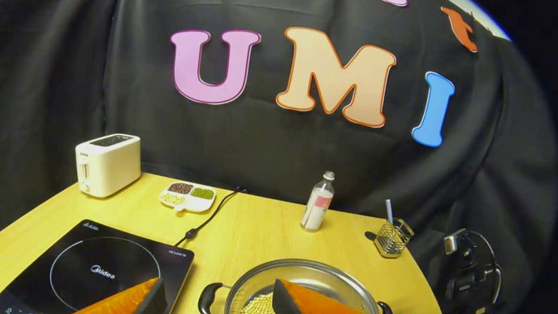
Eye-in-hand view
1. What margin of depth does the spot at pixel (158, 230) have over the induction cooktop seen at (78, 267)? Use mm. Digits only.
239
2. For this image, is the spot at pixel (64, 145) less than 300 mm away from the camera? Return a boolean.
false
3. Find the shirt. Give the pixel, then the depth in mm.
shirt not visible
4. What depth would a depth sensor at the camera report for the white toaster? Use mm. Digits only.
491
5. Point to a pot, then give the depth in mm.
(306, 280), 355 mm
